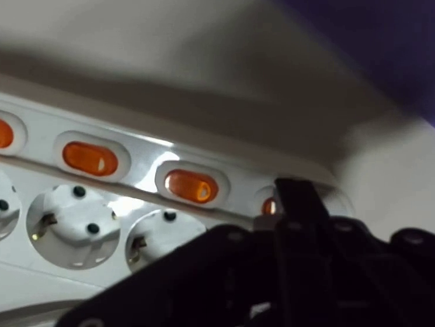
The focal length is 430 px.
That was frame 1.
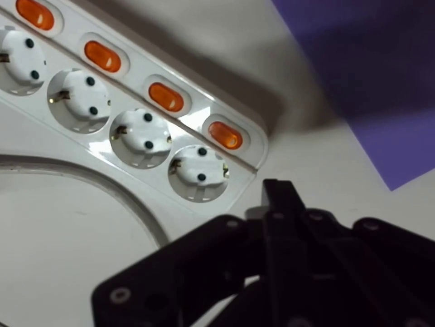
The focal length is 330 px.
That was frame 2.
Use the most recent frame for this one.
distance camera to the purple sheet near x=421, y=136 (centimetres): 23
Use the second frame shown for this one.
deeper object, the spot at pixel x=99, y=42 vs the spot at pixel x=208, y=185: spot at pixel x=208, y=185
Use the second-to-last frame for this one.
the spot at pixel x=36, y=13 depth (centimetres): 19
